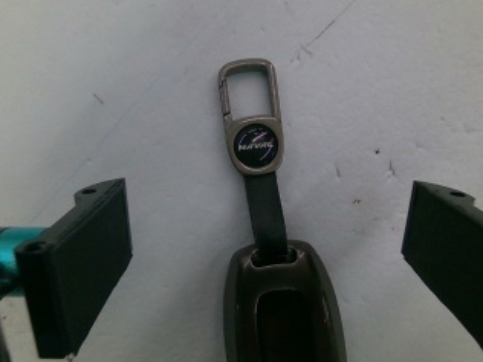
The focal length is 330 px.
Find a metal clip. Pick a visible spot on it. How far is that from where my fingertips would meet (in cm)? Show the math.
Where the fingertips would meet: pixel (262, 200), depth ≈ 11.4 cm
Metal clip: pixel (251, 87), depth ≈ 12.6 cm
Ahead = object depth - fingertip depth = 12.6 - 11.4 = 1.2 cm
Right of the fingertips ≈ -0.3 cm
Down from the fingertips ≈ -4.2 cm
Distance = sqrt(ahead^2 + right^2 + down^2) = sqrt(1.2^2 + (-0.3)^2 + (-4.2)^2) = 4.4 cm
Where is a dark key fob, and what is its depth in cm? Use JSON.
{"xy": [285, 300], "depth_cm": 11.0}
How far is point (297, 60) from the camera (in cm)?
12.6
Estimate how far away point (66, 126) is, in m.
0.128
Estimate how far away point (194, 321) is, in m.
0.128
